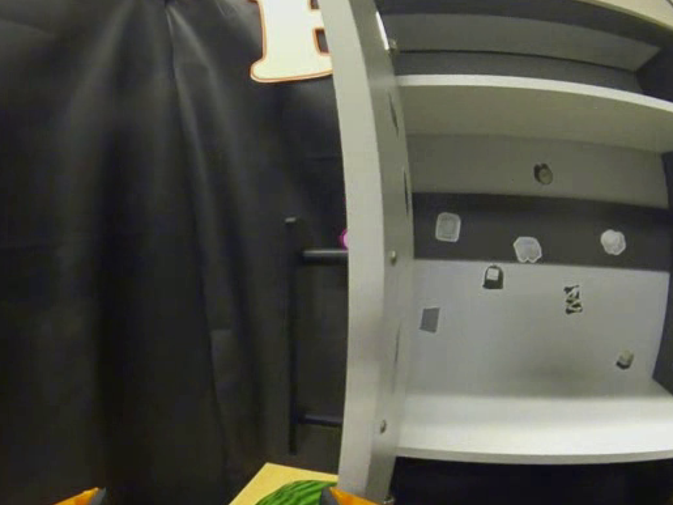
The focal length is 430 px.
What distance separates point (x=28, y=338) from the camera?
about 38.7 centimetres
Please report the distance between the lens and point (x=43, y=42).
about 43.9 centimetres
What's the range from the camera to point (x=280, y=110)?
about 75.9 centimetres
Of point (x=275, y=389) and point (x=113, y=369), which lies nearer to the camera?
point (x=113, y=369)
